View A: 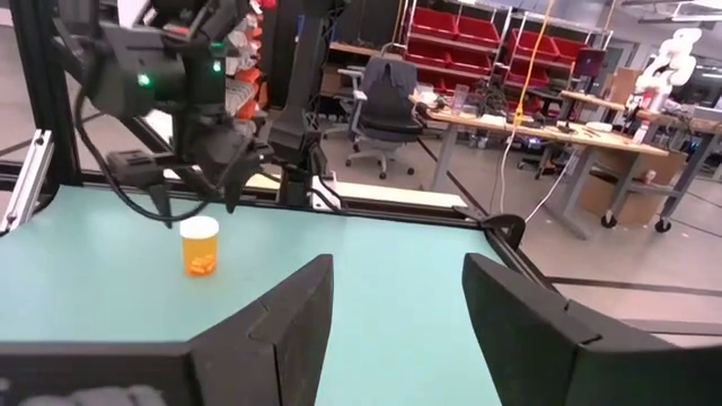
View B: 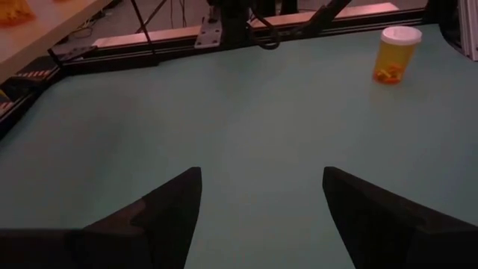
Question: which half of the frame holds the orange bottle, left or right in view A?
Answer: left

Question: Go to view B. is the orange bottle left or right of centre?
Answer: right

